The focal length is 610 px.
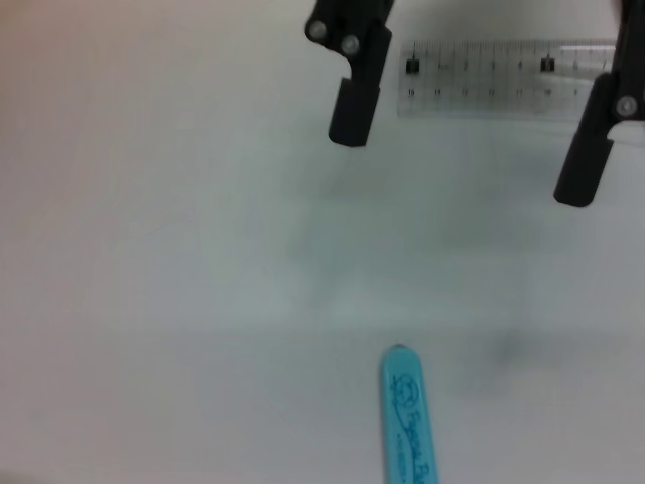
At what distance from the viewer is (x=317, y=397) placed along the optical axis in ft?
0.73

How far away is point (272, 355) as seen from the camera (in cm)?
22.6

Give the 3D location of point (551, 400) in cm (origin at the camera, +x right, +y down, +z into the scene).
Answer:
(8.3, 5.5, 21.8)

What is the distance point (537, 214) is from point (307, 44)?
0.366 ft

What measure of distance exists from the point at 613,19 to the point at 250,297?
0.580ft

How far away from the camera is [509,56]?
0.24m

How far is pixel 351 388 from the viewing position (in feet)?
0.73

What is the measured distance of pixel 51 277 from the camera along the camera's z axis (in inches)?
9.26

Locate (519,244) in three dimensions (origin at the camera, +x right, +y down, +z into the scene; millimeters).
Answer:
(75, 0, 228)

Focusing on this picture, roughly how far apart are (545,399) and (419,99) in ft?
0.40

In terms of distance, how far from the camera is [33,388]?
228 mm

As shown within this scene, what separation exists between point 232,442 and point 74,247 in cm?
9.5

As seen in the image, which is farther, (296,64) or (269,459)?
(296,64)

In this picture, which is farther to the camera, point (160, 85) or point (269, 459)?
point (160, 85)

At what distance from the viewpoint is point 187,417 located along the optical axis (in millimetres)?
223

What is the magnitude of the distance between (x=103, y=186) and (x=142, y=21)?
0.07m

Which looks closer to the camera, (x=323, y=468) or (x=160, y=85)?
(x=323, y=468)

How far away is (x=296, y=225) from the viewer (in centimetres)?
23.4

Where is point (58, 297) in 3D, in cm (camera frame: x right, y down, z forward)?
(-9.7, 2.0, 23.4)

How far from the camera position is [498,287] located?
0.741 feet

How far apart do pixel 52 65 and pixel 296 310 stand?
0.14 m
